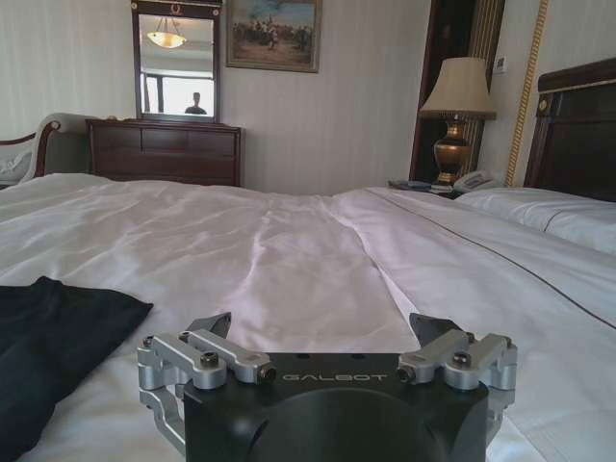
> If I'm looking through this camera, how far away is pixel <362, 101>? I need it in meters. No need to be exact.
3.4
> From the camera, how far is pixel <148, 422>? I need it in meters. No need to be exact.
0.3
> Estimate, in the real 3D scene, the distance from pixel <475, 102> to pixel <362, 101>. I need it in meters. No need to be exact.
1.5
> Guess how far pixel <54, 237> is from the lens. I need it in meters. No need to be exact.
0.7
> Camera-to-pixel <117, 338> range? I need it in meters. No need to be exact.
0.4
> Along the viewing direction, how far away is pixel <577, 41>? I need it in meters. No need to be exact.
1.6
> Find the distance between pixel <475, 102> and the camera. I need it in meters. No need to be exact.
2.0
